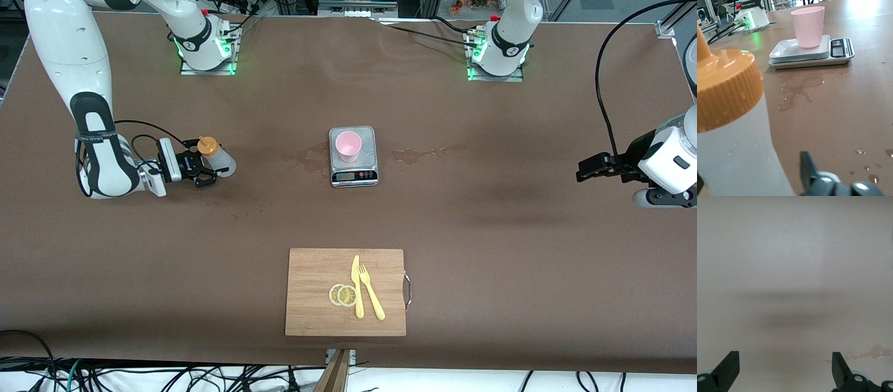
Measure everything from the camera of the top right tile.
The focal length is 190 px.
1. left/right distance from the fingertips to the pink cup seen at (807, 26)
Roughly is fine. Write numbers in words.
Ten centimetres to the right.
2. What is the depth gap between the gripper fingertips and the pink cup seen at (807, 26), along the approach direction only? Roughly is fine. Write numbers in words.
Twenty-eight centimetres.
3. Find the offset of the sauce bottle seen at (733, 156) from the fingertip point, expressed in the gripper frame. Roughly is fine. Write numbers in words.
One centimetre to the left / four centimetres up / seven centimetres back.
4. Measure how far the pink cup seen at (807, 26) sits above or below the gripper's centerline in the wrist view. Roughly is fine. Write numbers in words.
Seventeen centimetres up.
